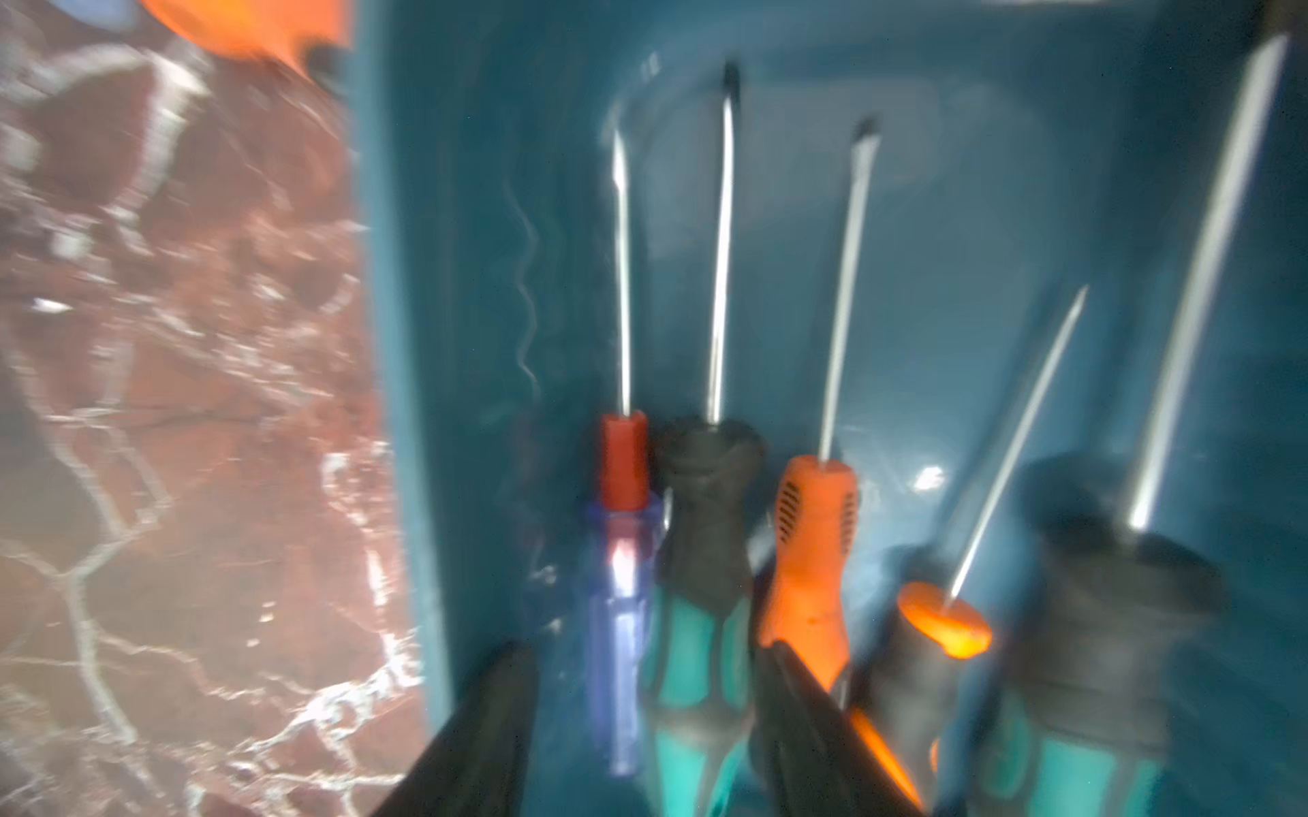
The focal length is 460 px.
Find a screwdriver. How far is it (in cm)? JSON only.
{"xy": [697, 707], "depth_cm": 10.4}
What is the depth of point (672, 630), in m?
0.107
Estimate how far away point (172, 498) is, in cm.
17.6
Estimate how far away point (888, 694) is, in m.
0.117
